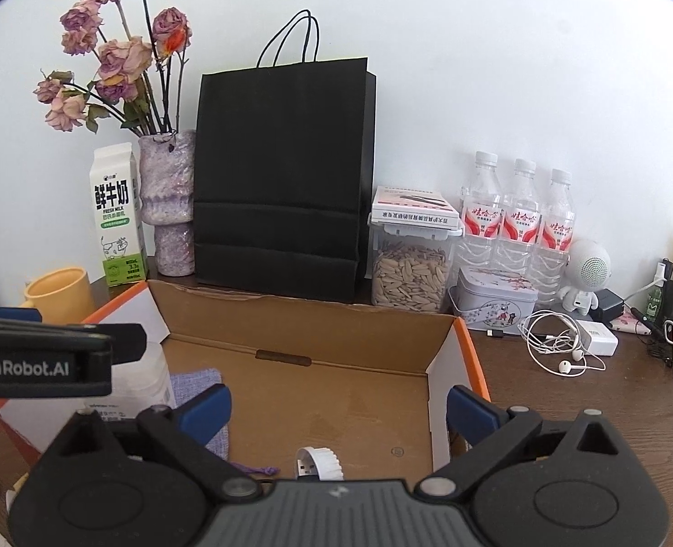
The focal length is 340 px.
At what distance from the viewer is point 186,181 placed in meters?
0.478

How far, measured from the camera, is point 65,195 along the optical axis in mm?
679

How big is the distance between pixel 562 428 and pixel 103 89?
570mm

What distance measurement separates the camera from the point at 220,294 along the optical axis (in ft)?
1.067

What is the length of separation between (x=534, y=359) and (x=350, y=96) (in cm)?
38.2

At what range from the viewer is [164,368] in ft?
0.635

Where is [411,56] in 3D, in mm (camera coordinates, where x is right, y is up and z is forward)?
(113, 339, 436)

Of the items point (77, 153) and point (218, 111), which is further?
point (77, 153)

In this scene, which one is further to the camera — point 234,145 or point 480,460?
point 234,145

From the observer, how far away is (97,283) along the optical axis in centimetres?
49.2

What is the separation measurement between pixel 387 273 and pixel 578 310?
338 millimetres

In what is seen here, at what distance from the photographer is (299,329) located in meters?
0.322

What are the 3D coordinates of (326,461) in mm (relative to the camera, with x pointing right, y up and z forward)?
(-6, -108, 174)

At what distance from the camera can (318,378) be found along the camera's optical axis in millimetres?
309

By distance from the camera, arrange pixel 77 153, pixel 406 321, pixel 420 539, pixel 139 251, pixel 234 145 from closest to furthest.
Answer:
pixel 420 539 < pixel 406 321 < pixel 234 145 < pixel 139 251 < pixel 77 153

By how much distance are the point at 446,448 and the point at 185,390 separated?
8.77 inches

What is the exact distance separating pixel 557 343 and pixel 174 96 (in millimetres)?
733

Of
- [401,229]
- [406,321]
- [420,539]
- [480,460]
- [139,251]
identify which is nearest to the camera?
[420,539]

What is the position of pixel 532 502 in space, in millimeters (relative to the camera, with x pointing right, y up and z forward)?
(35, -39, 42)

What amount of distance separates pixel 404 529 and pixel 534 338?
1.408 ft

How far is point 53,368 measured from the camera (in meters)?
0.087

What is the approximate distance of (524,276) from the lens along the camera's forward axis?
46.3 cm

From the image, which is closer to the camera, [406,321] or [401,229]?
[406,321]
